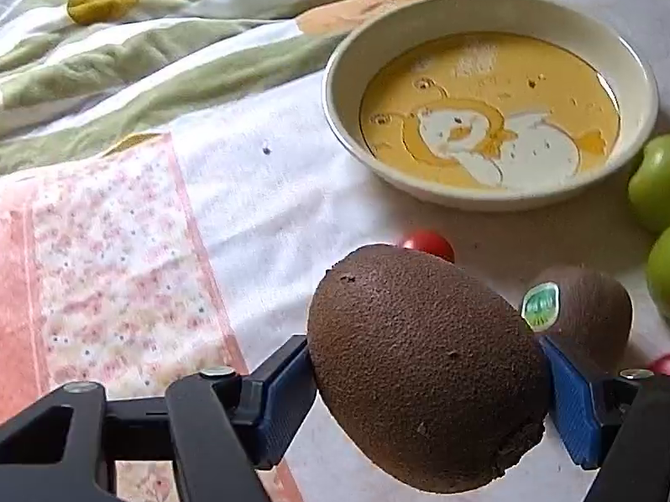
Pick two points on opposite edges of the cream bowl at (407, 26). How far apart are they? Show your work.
True span ~ 19.6 cm
Edges: (323, 100), (657, 100)
Span in the image = 657 - 323 = 334 px
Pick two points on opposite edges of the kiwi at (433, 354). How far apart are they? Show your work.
True span ~ 4.5 cm
Edges: (349, 436), (496, 295)
Span in the image = sqrt((496 - 349)**2 + (436 - 295)**2) = 204 px
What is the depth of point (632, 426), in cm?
8.5
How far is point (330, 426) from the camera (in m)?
0.267
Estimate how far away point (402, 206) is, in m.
0.349
